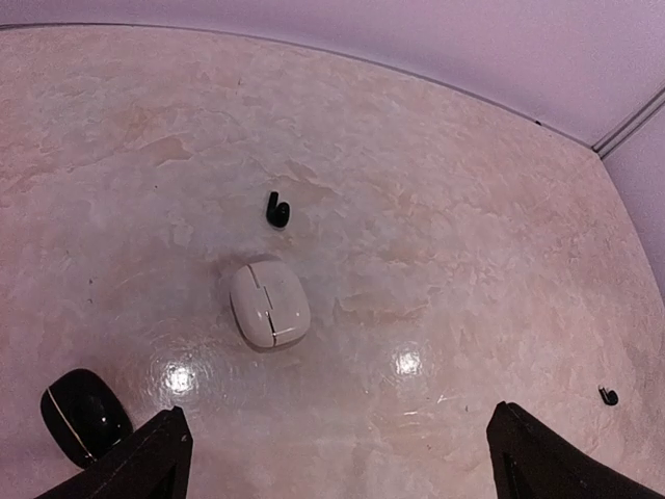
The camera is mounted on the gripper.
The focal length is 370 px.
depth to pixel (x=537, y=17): 15.6 inches
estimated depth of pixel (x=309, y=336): 9.3 inches
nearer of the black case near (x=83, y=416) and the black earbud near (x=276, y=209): the black case
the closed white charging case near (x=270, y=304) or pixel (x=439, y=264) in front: the closed white charging case near (x=270, y=304)
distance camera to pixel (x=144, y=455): 2.8 inches
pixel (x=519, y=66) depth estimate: 18.9 inches
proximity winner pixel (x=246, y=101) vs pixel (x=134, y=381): pixel (x=134, y=381)
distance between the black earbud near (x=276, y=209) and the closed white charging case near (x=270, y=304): 3.0 inches
